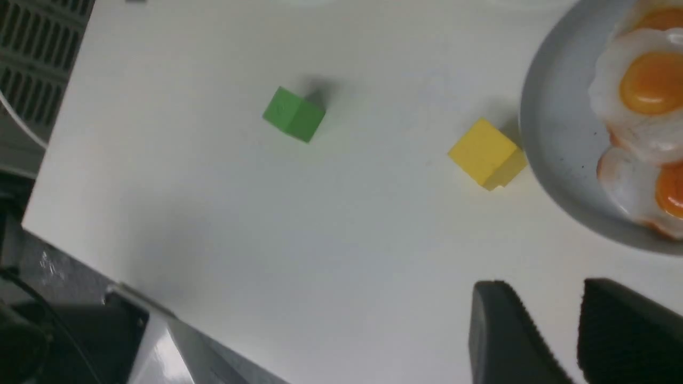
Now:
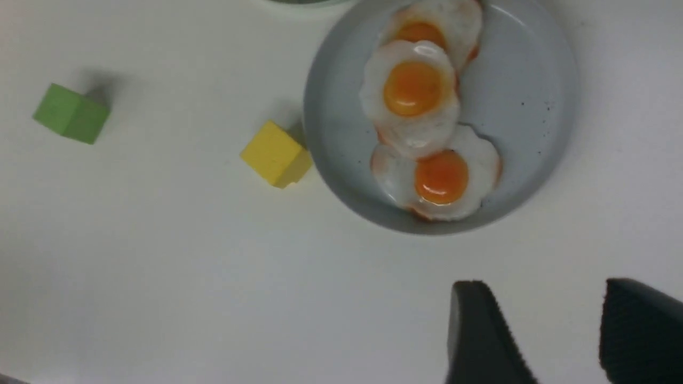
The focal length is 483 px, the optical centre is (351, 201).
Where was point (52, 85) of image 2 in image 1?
[279, 88]
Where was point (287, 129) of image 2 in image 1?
[500, 128]
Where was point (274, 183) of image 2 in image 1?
[483, 184]
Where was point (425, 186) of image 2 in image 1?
[669, 198]
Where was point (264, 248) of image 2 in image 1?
[463, 253]
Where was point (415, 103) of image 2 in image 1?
[662, 100]
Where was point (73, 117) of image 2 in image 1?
[294, 117]
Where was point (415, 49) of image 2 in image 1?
[667, 37]
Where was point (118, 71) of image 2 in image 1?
[334, 76]
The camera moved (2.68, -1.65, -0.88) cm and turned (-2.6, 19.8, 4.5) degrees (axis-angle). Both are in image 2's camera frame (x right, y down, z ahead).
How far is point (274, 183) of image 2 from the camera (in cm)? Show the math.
In image 1: (483, 184)
Lens distortion: small
With the camera's turn undone = (483, 184) rotated by (2.6, -19.8, -4.5) degrees = (311, 159)
Parallax in x = 311 - 274 = 37 px
Pixels from centre = 311 - 351 = -40 px
Depth = (focal length * move right - pixels from centre * move ahead) / parallax = (483 * 2.68 - (-40) * (-0.88)) / 37 = (1294.44 - 35.2) / 37 = 1259.24 / 37 = 34.0 cm
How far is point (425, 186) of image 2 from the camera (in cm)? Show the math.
In image 1: (669, 198)
Lens distortion: small
With the camera's turn undone = (669, 198) rotated by (2.6, -19.8, -4.5) degrees = (466, 162)
Parallax in x = 466 - 425 = 41 px
Pixels from centre = 466 - 351 = 115 px
Depth = (focal length * move right - pixels from centre * move ahead) / parallax = (483 * 2.68 - 115 * (-0.88)) / 41 = (1294.44 - (-101.2)) / 41 = 1395.64 / 41 = 34.0 cm
